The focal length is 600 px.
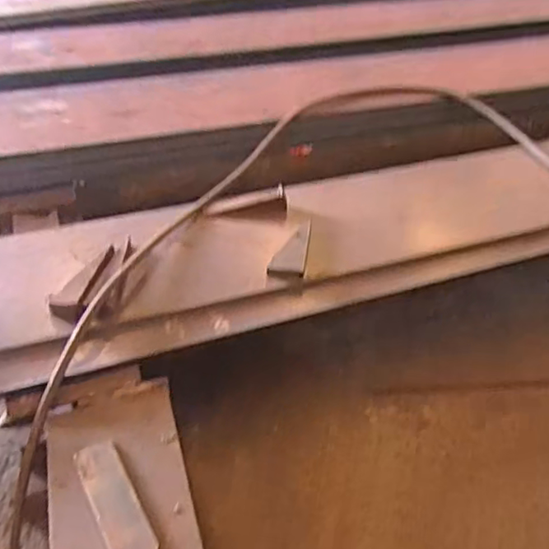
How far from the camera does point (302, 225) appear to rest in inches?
52.58

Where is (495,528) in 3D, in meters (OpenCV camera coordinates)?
(0.479, 0.548, 1.254)

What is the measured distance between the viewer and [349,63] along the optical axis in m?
2.434

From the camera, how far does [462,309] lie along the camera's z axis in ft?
5.783

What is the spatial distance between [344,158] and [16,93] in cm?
129.7

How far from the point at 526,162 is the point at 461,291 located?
1.373 ft

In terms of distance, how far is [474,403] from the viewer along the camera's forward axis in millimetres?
1517

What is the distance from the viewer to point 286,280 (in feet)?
3.960

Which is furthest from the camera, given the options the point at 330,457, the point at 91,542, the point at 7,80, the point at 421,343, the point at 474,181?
the point at 7,80

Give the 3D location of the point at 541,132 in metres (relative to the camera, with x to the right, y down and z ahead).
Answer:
(1.161, -0.619, 2.577)

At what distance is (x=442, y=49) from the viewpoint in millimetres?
2512

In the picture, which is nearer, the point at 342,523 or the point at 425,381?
the point at 342,523

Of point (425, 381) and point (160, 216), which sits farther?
point (425, 381)

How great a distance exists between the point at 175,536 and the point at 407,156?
6.861 feet

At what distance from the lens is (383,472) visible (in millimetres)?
1360

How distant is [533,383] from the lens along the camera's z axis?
159.8 centimetres

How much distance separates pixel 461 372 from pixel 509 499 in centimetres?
39.7

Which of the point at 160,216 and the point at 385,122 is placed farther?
the point at 385,122

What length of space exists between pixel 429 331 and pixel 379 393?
30.3 centimetres

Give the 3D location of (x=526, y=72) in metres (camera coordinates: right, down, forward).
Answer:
(1.021, -0.816, 2.411)

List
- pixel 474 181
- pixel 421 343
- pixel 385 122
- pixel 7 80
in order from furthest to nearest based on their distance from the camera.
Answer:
pixel 385 122 → pixel 7 80 → pixel 421 343 → pixel 474 181

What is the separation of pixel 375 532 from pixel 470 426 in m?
0.377

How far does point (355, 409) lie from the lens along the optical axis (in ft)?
4.797
